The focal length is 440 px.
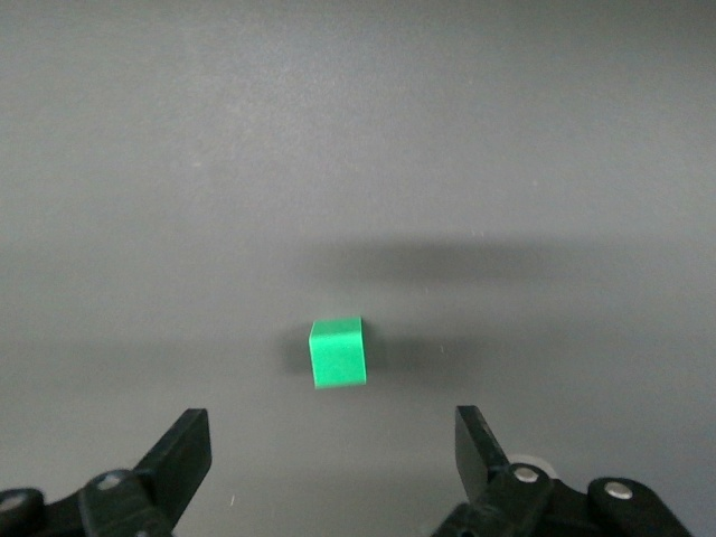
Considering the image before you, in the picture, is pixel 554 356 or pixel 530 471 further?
pixel 554 356

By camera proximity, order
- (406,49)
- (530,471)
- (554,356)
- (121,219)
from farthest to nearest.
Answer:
(554,356)
(121,219)
(406,49)
(530,471)

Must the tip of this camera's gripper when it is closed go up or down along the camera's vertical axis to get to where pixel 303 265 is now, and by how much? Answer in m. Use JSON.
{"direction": "up", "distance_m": 0.068}

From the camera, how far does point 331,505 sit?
1.144ft

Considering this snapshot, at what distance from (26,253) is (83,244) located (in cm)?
4.1

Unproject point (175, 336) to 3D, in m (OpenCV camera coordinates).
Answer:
(-0.137, 0.046, 0.318)

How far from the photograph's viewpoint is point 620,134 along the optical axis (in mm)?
291

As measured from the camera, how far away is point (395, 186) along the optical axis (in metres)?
0.30

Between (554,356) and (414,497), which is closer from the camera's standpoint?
(554,356)

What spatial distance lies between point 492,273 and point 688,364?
17.0 centimetres

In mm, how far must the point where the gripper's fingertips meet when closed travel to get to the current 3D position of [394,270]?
163

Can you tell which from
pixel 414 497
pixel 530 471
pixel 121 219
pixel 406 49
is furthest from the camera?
pixel 414 497

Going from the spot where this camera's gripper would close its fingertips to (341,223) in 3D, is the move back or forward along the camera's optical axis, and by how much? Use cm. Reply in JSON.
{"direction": "forward", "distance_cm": 13.8}

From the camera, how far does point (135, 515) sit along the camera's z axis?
8.8 centimetres

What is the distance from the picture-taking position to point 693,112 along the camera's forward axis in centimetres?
28.8

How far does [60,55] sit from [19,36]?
26mm

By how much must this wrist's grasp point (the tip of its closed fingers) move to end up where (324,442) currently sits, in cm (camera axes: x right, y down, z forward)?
(-1.8, 7.0, 17.3)

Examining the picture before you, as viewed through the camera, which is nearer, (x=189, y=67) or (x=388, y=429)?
(x=189, y=67)

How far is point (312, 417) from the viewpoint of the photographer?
333mm

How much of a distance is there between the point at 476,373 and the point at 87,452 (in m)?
0.31

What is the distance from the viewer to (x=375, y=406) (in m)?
0.33

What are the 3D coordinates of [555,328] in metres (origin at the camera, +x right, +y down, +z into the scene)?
(0.143, 0.041, 0.320)

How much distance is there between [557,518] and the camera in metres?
0.10

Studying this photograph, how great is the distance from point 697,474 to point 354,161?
0.37m

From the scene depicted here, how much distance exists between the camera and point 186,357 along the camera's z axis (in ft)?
1.06

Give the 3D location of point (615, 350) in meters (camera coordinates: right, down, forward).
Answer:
(0.191, 0.058, 0.324)

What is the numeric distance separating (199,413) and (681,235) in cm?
33.4
